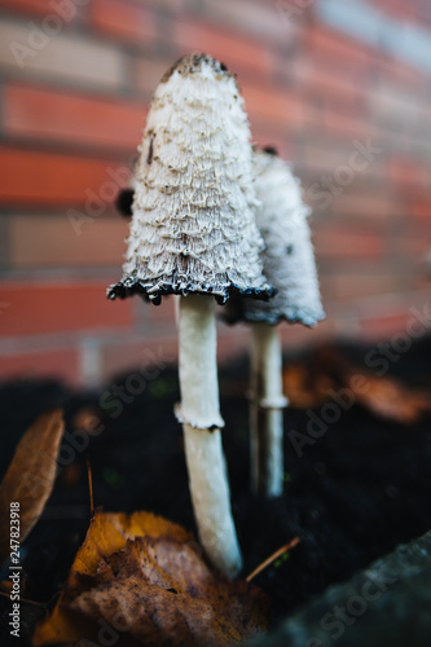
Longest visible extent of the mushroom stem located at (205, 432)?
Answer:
I'd say 9 cm.
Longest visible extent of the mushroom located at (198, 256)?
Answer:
I'd say 15 cm.
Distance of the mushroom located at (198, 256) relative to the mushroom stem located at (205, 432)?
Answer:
I get 6 cm.
